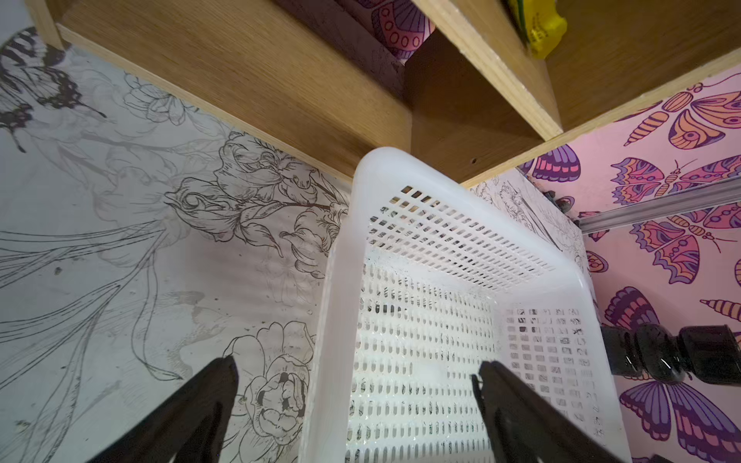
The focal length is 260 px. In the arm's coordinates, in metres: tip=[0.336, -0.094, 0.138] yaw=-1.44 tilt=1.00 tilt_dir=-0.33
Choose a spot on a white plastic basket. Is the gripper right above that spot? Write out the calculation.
White plastic basket: at (464, 291)
Spot straight below the gripper: (259, 356)
Error right in the picture ≈ 0.249 m
Error up in the picture ≈ 0.065 m
Picture right, in the arm's axes = (cos(yaw), sin(yaw)) = (cos(-1.44), sin(-1.44)) = (0.130, -0.991)
Picture up, in the arm's axes = (-sin(yaw), cos(yaw)) = (0.991, 0.130)
Move = error right * picture right + error up * picture up = 0.249 * (0.130, -0.991) + 0.065 * (0.991, 0.130) = (0.097, -0.238) m
New position = tip + move = (0.336, -0.094) + (0.097, -0.238) = (0.433, -0.332) m
Length of the move = sqrt(0.097^2 + (-0.238)^2) = 0.257 m
Lined up (within 0.02 m)? 0.257 >= 0.02, so no
